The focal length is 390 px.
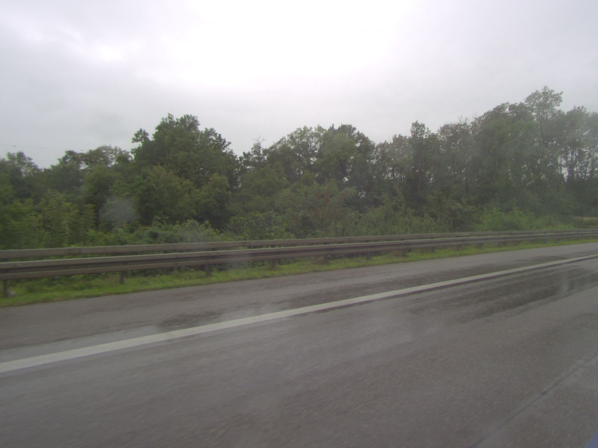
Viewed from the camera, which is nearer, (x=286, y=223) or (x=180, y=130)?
(x=286, y=223)

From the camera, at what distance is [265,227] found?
1641 centimetres

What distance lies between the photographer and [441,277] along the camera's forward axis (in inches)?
382

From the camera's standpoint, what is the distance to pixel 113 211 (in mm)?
43361

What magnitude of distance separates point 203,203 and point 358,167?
3128cm

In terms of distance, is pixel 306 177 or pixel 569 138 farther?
pixel 569 138

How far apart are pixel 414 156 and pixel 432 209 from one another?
51142mm

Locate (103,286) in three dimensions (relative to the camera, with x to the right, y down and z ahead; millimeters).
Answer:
(-4132, 1267, 8459)

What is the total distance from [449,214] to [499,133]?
3383 centimetres

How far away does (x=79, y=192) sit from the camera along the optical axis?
75.0 meters

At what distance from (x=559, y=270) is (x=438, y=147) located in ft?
211

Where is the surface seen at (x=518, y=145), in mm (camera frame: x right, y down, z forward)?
(32771, -11287, 57124)

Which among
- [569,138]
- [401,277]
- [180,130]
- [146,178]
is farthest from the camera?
[569,138]

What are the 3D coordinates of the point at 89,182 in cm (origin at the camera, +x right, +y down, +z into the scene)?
(-3693, -706, 7049)

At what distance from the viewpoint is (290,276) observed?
998cm

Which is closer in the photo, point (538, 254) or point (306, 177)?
point (538, 254)

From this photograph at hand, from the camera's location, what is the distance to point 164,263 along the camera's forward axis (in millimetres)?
8959

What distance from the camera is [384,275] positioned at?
1000 cm

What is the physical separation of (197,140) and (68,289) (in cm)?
5905

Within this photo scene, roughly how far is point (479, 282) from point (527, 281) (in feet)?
3.41

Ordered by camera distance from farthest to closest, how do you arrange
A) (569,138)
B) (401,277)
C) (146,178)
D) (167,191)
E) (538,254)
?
(569,138) > (167,191) > (146,178) > (538,254) > (401,277)

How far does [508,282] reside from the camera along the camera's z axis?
896 centimetres

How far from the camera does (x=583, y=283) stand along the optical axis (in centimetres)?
842
